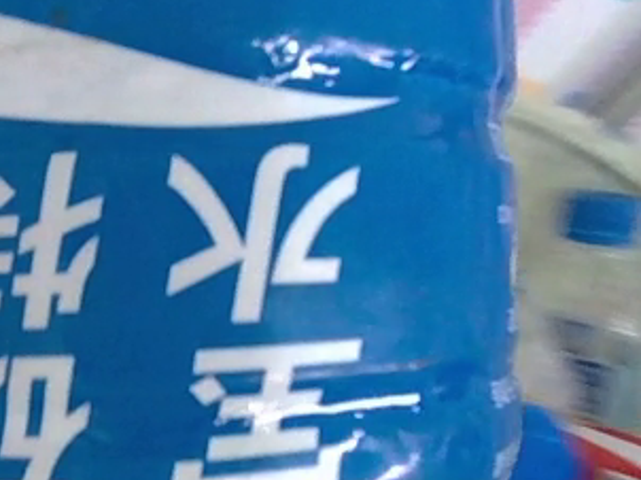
depth to point (372, 404): 6.3 cm
viewer distance to point (385, 183): 6.4 cm
dist point (455, 281) to point (376, 194): 1.1 cm
distance from camera to point (455, 281): 6.9 cm
closer: point (217, 77) or point (542, 147): point (217, 77)
estimated depth of point (183, 37): 5.8 cm
